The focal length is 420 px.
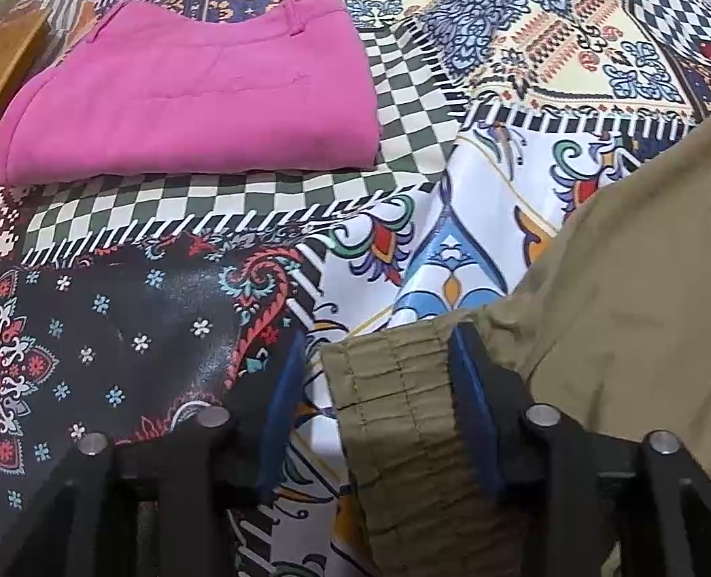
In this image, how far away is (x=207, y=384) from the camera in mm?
123

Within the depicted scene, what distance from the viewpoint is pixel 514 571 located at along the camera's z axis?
8.2 centimetres

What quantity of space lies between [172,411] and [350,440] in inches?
2.30

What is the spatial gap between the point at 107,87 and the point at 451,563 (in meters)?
0.272

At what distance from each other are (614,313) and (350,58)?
0.604 feet

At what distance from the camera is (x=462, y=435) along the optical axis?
0.093 meters

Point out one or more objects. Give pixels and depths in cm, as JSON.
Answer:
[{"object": "patchwork bed", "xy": [512, 0], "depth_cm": 18.1}]

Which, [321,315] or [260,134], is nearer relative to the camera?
[321,315]

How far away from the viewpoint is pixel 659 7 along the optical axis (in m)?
0.216

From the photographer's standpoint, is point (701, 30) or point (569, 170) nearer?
point (569, 170)

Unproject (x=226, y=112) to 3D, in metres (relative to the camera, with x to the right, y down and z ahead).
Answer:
(-0.066, -0.086, 0.189)

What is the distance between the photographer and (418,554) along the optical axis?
0.291 ft

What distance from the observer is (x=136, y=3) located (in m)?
0.225

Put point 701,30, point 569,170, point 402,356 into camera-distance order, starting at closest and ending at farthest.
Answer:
1. point 402,356
2. point 569,170
3. point 701,30

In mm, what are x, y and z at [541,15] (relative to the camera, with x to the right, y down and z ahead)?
(102, -147, 176)

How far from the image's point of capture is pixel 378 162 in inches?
8.32

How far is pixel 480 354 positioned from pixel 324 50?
0.193m

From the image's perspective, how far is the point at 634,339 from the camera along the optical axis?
0.351ft
